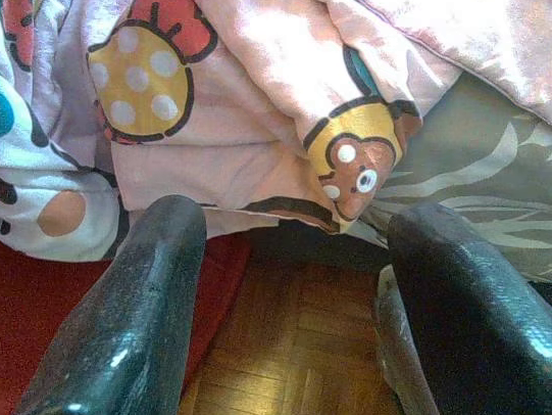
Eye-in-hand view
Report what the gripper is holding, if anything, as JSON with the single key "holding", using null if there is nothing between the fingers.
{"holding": null}

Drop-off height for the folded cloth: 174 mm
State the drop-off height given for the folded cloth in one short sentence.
The drop-off height for the folded cloth is 174 mm.

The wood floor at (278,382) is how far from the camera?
599 mm.

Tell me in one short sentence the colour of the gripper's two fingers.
The gripper's fingers are black.

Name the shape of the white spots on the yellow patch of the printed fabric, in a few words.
Round dots

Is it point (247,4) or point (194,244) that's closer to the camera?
Point (194,244).

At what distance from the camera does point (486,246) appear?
76 mm.

